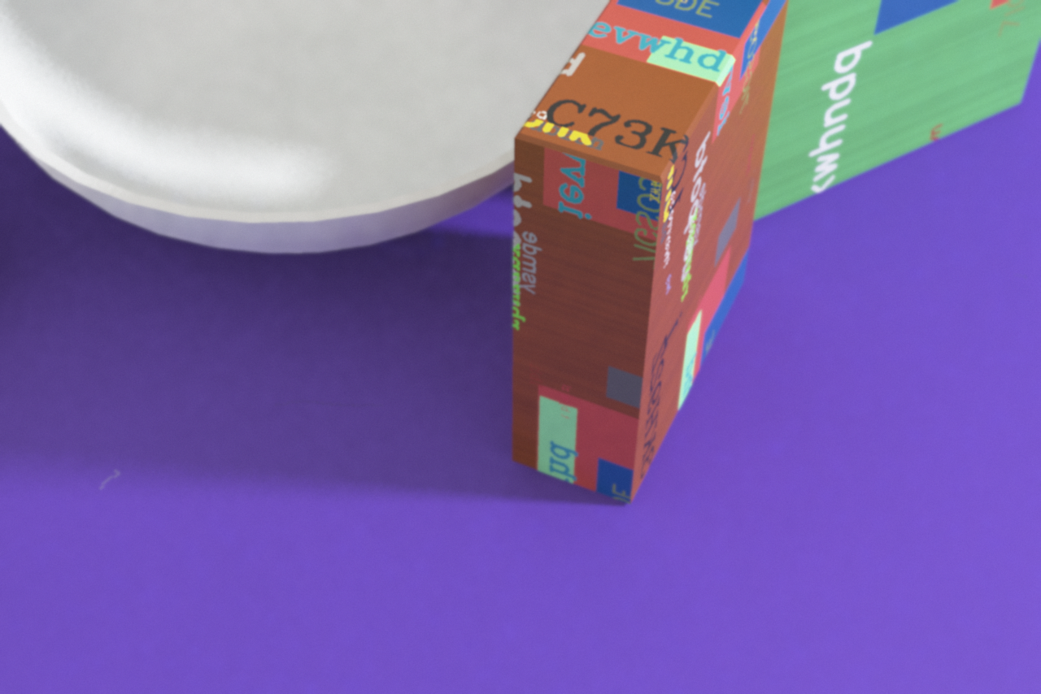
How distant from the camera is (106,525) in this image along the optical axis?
345 millimetres

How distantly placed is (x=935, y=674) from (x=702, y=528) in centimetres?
5.6

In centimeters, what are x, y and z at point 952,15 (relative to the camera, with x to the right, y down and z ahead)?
(10.5, -8.1, 39.4)

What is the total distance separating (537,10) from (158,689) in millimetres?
208

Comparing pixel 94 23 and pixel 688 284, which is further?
pixel 94 23

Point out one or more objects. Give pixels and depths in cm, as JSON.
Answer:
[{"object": "box", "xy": [633, 227], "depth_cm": 28.9}]

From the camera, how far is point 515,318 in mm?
321

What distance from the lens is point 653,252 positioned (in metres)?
0.292

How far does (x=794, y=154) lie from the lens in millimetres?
398

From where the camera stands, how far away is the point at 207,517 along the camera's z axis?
0.347 meters

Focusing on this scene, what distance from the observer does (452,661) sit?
32.4cm

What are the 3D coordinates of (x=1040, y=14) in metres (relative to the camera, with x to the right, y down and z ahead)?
(0.133, -0.085, 0.415)

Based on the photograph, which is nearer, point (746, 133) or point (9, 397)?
point (746, 133)

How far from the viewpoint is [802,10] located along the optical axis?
0.362 m

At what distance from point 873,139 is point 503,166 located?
0.107m

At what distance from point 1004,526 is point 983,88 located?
0.132m

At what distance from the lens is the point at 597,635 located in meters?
0.328

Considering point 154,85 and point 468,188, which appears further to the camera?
point 154,85
